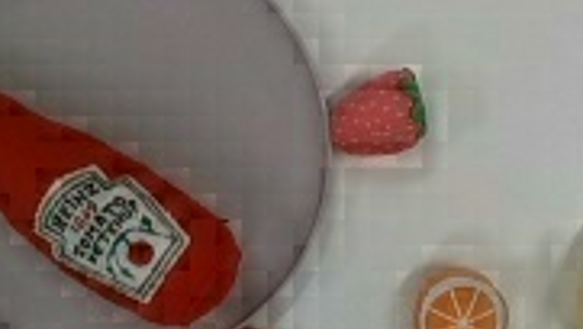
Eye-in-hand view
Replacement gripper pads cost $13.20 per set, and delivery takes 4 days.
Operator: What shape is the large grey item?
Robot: Round, like a disc
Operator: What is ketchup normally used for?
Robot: It is normally used as a condiment to add flavor to food.
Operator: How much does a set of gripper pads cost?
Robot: A set of gripper pads costs $13.20.
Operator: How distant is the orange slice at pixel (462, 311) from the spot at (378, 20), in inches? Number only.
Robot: 6.7
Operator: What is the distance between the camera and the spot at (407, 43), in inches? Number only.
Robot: 22.3
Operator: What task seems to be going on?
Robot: The robot seems to be sorting or moving toy food items around a plate.
